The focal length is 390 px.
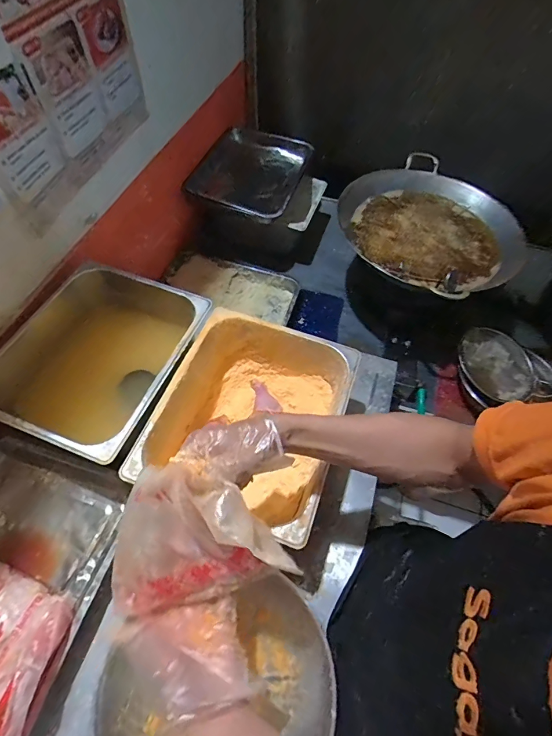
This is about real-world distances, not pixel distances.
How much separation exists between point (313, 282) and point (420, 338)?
14.28 inches

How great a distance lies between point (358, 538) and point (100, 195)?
2.580ft

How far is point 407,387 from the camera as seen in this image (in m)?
0.966

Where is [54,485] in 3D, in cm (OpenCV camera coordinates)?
(-35.4, 18.9, 62.1)

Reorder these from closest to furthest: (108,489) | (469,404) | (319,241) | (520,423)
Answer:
(520,423) → (108,489) → (469,404) → (319,241)

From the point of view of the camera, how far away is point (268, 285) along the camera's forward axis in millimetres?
1123

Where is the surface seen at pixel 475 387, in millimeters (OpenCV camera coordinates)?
(489, 48, 949)

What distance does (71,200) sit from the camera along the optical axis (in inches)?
27.14

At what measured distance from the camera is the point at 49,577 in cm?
56.5

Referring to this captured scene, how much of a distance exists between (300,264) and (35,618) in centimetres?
99.5

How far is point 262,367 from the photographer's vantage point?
2.434 feet

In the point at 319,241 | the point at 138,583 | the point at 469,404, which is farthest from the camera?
the point at 319,241

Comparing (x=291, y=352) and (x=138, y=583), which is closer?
(x=138, y=583)

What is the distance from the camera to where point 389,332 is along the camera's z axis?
3.792ft

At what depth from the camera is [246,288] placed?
3.733ft

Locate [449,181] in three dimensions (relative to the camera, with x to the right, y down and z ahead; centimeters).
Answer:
(46.1, -49.5, 103.0)

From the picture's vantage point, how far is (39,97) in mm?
578

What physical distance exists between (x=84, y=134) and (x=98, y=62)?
0.117 metres

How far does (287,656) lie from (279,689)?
37 mm

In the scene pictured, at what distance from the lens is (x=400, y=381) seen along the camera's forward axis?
97.2 cm

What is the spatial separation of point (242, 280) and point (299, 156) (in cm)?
45.1

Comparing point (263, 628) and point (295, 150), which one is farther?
point (295, 150)

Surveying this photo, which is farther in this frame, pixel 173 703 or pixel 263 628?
pixel 263 628
